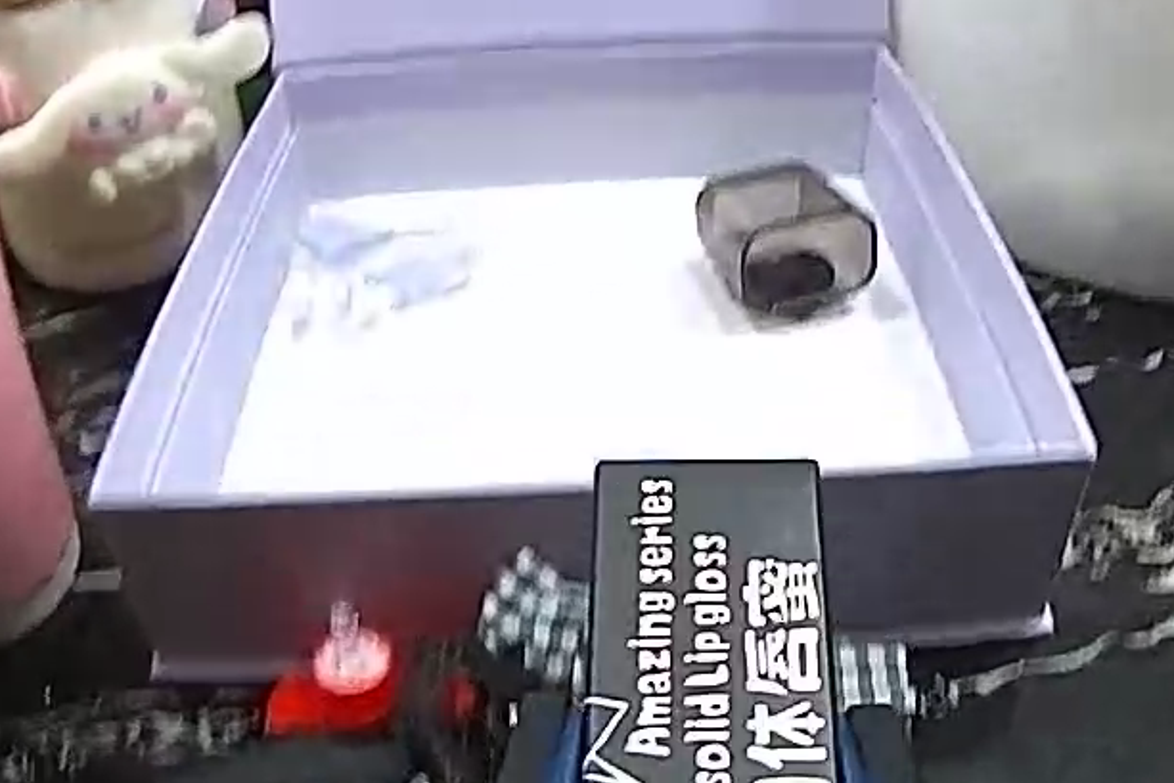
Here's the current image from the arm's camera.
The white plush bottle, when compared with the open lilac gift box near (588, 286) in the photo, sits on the left.
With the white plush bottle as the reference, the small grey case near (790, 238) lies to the right in the picture.
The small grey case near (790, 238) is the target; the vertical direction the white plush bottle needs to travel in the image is down.
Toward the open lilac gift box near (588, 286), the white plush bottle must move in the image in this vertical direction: down.
